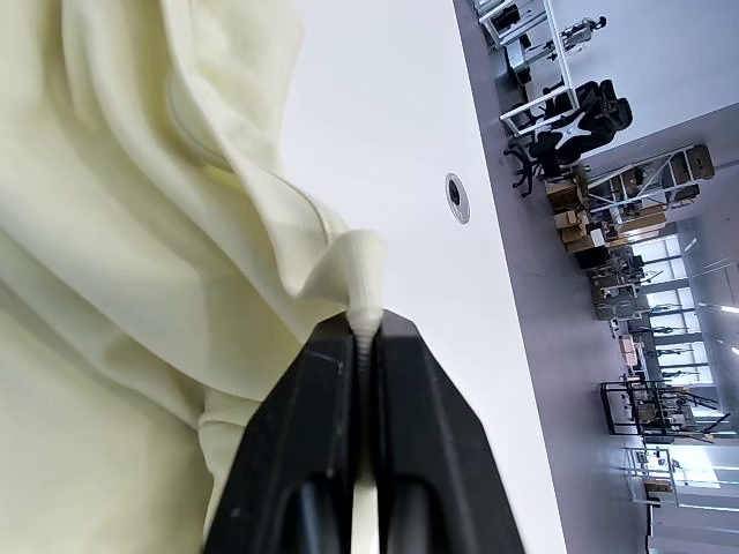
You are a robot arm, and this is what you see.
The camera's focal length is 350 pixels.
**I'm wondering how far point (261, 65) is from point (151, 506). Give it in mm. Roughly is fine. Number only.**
182

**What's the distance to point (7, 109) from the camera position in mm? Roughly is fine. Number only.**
103

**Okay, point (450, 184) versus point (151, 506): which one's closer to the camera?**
point (151, 506)

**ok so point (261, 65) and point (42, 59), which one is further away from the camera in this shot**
point (261, 65)

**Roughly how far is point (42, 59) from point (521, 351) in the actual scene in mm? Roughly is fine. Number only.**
490

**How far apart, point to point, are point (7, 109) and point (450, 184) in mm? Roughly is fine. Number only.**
348

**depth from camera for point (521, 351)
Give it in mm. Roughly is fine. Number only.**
462

